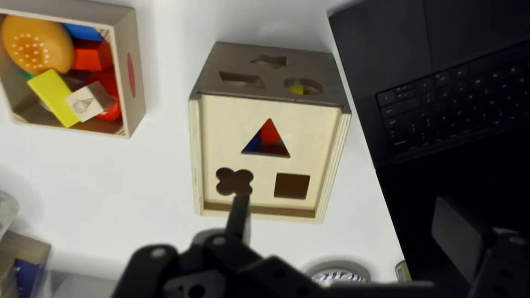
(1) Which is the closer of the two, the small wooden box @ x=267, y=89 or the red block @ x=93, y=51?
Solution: small wooden box
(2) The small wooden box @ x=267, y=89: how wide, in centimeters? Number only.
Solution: 13
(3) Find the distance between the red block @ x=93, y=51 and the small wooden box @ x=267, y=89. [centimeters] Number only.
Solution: 21
